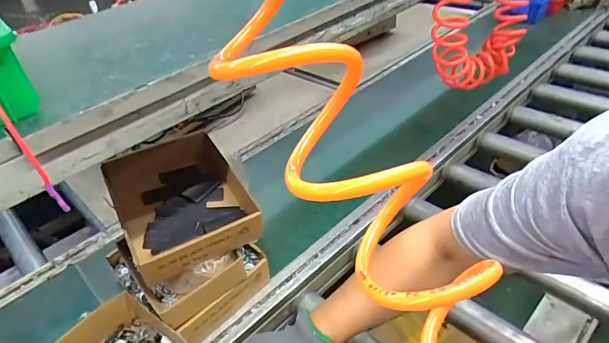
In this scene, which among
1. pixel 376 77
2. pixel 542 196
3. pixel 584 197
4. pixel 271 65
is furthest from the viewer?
pixel 376 77

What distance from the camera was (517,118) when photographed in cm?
105.9

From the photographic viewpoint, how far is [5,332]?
0.675 m

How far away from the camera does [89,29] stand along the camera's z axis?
1.854 feet

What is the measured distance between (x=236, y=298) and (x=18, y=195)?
14.06 inches

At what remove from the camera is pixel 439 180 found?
3.042 ft

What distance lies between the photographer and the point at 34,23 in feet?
2.913

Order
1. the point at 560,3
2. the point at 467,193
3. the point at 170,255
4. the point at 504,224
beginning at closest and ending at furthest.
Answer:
the point at 504,224, the point at 170,255, the point at 467,193, the point at 560,3

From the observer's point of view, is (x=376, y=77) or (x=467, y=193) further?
(x=376, y=77)

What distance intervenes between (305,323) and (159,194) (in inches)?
13.11

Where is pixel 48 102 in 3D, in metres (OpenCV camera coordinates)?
(-0.232, -0.063, 0.374)

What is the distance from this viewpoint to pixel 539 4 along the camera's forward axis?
4.567 feet

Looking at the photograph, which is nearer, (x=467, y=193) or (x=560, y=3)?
(x=467, y=193)

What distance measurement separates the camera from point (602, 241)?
28.4 centimetres

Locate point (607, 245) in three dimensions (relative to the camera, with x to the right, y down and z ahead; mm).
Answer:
(200, 49, 282)

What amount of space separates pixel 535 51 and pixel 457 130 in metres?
0.590

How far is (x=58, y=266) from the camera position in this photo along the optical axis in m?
0.765

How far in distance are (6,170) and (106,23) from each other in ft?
1.054

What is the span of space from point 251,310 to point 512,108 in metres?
0.831

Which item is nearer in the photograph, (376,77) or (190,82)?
(190,82)

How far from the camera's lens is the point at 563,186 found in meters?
0.298

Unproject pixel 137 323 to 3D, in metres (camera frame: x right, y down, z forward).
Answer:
(-0.257, 0.233, 0.640)

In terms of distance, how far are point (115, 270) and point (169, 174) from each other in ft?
0.585
